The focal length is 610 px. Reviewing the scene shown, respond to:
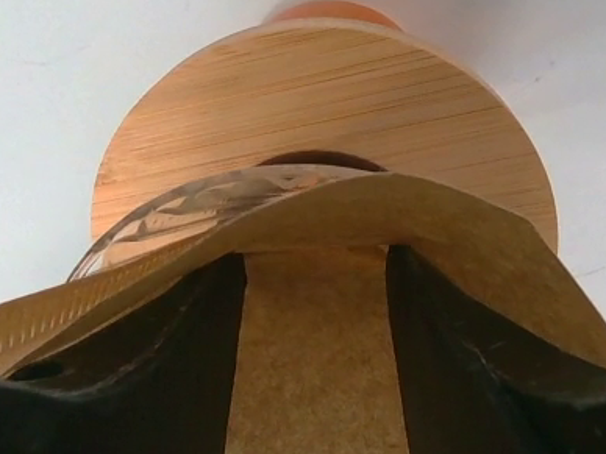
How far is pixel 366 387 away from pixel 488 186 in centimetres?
6.0

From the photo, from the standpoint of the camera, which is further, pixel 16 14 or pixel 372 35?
pixel 16 14

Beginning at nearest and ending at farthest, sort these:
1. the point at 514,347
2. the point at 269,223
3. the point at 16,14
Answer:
the point at 514,347, the point at 269,223, the point at 16,14

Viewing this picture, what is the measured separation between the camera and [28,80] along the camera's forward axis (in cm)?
29.1

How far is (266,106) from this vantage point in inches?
5.42

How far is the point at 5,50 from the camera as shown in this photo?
28.5cm

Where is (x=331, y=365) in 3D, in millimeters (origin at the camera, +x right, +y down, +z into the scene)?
(8, 35, 159)

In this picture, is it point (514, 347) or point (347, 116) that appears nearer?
point (514, 347)

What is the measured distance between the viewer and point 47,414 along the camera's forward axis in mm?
46

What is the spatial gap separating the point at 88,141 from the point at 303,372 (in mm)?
197

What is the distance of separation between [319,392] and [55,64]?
0.212 m

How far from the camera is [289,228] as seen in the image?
0.426 feet

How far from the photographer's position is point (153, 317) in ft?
0.323

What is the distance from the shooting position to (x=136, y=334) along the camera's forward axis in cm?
9.1

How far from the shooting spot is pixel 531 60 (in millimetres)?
264

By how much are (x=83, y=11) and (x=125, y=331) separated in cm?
22.4

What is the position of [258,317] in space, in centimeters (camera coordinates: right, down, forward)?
(-1.1, 2.3, 15.8)

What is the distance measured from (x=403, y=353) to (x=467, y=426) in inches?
2.00

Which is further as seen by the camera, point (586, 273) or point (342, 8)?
point (586, 273)

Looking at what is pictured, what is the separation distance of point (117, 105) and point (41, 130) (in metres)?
0.044

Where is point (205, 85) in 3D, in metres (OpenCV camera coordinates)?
(-0.022, -0.032, 0.136)

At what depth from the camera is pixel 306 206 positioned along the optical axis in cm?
12.1

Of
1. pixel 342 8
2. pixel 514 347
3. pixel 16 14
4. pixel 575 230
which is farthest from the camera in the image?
pixel 575 230
